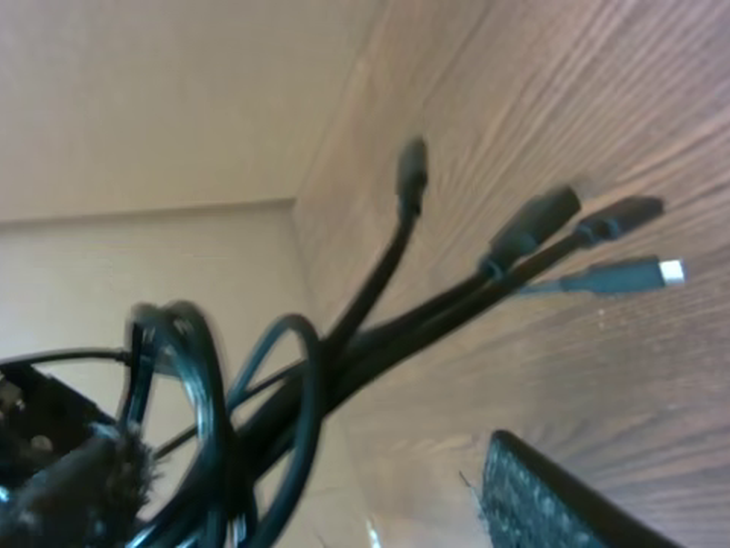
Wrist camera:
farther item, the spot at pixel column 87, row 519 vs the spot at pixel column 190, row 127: the spot at pixel column 190, row 127
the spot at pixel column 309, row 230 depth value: 1030 mm
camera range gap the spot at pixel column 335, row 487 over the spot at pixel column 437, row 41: 416 mm
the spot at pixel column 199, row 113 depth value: 735 mm
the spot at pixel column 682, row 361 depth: 353 mm
